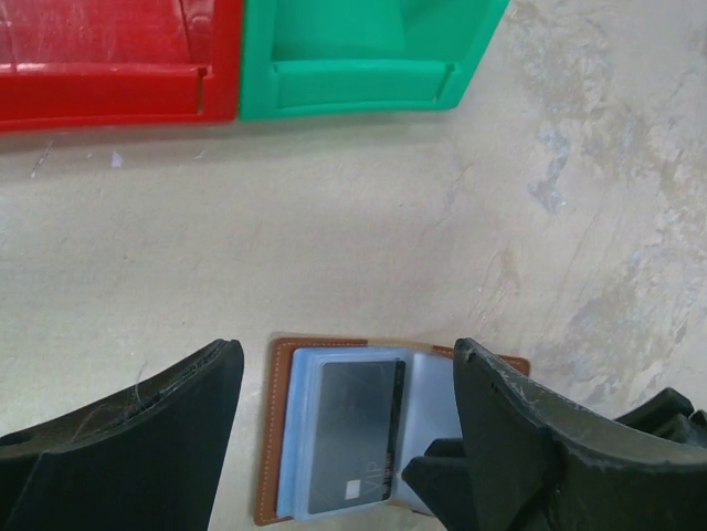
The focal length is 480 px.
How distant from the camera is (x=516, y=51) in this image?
31.3 centimetres

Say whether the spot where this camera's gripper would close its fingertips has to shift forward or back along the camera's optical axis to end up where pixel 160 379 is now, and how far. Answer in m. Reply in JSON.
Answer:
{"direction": "back", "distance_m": 0.043}

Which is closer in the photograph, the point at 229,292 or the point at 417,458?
the point at 417,458

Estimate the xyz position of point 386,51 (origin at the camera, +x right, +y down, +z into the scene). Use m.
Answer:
(0.019, -0.122, 0.271)

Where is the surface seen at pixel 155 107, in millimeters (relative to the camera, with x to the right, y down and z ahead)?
(-80, -64, 195)

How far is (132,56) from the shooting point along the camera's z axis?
0.221 metres

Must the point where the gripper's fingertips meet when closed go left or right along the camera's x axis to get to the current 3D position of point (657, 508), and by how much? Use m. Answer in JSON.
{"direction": "right", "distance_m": 0.034}

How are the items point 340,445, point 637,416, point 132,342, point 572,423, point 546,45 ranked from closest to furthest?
point 572,423 → point 637,416 → point 132,342 → point 340,445 → point 546,45

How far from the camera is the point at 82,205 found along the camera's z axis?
218mm

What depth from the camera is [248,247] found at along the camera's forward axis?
25.0 cm

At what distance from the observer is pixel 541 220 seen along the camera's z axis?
33.3 centimetres

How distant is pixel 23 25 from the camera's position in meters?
0.205

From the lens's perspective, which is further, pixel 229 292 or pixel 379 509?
pixel 379 509

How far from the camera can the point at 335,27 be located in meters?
0.259

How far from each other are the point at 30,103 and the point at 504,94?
0.861 feet

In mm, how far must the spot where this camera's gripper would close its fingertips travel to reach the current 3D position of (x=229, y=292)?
118

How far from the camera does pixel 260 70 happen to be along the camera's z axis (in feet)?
0.641

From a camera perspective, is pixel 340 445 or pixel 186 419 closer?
pixel 186 419

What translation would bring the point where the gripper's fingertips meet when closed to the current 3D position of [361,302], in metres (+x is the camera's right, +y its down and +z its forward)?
(0.007, -0.005, 0.131)

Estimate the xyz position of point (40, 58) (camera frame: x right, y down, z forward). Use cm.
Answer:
(-13.4, -8.9, 20.7)

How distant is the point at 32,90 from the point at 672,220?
447 millimetres

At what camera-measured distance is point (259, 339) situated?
0.256 m

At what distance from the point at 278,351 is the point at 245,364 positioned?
1.9cm

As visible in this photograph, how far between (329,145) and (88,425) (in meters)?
0.209

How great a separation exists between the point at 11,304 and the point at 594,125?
0.378 metres

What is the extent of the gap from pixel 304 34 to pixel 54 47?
0.379 feet

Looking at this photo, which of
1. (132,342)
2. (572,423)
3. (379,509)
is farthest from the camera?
(379,509)
